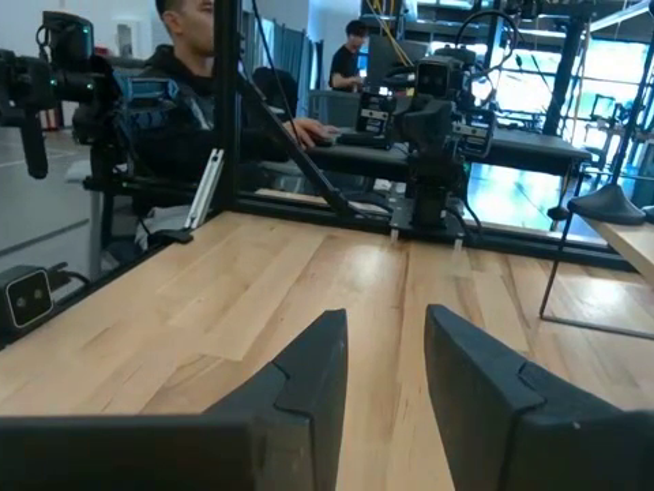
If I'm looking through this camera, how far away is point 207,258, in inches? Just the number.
24

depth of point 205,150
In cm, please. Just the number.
83

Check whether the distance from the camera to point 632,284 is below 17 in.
no

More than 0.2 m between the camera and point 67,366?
yes

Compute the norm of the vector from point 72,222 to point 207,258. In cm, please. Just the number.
289

